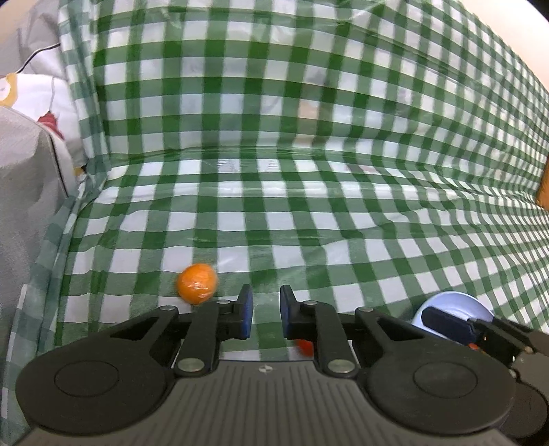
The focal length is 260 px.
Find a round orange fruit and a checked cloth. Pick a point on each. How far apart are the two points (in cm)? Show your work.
Round orange fruit: pixel (197, 282), depth ≈ 21.5 cm
Checked cloth: pixel (353, 152), depth ≈ 42.6 cm
Gap across the image ≈ 28.4 cm
Depth gap = 42.6 − 21.5 = 21.1 cm
Distance = √(gap across the image² + depth gap²) = √(28.4² + 21.1²) = 35.4 cm
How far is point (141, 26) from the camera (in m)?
0.235
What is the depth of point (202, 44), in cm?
27.2
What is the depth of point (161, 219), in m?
0.287
